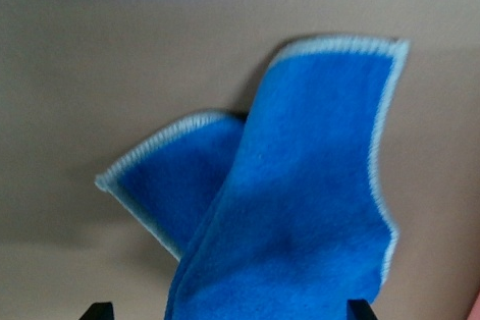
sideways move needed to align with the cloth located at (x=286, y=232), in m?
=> Maybe 0.024 metres right.
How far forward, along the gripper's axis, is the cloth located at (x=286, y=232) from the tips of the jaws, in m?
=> Close to 0.020 metres.
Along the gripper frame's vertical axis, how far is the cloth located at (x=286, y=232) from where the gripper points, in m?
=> Estimate: 0.025 metres up.
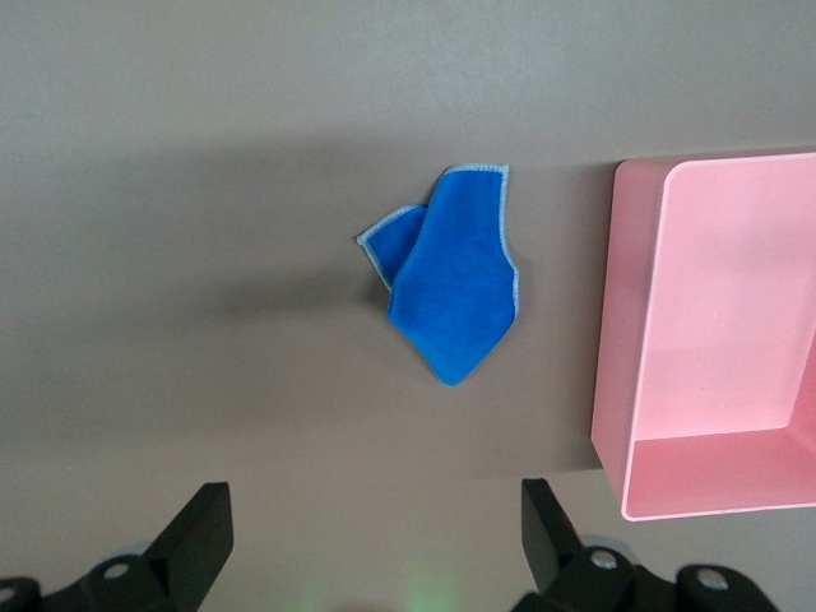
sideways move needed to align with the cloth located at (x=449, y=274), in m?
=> Maybe 0.047 metres right.
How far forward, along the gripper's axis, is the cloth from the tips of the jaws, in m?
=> Close to 0.272 metres.
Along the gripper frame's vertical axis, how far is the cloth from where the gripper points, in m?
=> Estimate: 0.057 metres up.
